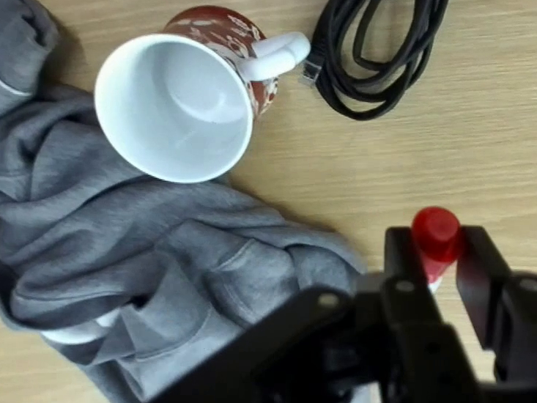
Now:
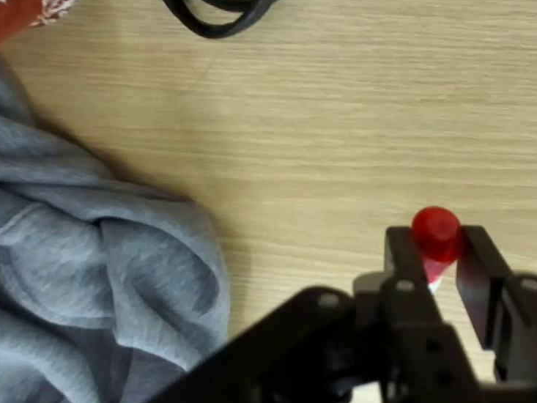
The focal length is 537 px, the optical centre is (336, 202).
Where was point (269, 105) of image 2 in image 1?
[391, 158]
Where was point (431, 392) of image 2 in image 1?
on the gripper
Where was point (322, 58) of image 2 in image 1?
[426, 123]
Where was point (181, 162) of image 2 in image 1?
[330, 204]
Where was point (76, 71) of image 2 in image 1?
[262, 151]
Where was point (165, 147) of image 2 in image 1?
[319, 195]
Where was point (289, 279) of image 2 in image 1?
hidden
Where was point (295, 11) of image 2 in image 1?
[408, 96]
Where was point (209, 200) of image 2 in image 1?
[348, 229]
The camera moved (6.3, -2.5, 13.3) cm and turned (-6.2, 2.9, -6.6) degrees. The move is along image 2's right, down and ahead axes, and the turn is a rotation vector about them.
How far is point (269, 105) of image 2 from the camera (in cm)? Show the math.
Same point in image 1: (391, 158)
Lens distortion: small
Without the rotation = (391, 158) rotated by (6.2, -2.9, 6.6) degrees = (372, 104)
Disparity in x = 372 - 269 = 103 px
Pixels from centre = 372 - 336 = 36 px
Depth = (focal length · move right - pixels from centre · move ahead) / disparity = (537 · 6.3 - 36 · 13.3) / 103 = (3383.1 - 478.8) / 103 = 2904.3 / 103 = 28.2 cm
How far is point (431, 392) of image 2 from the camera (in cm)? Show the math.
Same point in image 1: it moves with the camera, so can't triangulate
Depth ≈ 8.5 cm
